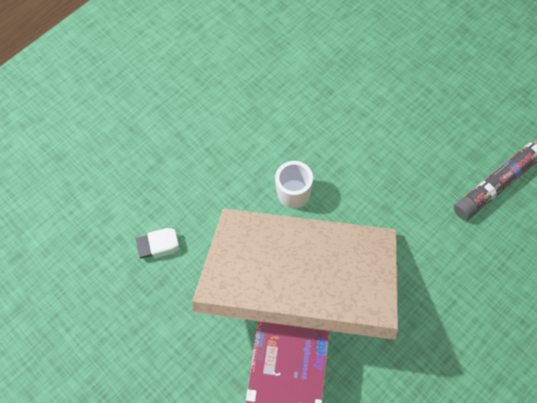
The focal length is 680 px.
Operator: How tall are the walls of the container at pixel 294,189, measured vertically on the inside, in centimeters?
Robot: 3.1
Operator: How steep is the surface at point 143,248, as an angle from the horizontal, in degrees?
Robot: 0
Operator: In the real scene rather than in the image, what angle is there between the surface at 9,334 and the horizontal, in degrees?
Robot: 0
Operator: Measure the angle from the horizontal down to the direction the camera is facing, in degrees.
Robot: 66
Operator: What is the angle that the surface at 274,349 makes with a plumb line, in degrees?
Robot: 90
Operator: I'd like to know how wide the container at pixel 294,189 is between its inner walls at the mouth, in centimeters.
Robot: 2.7
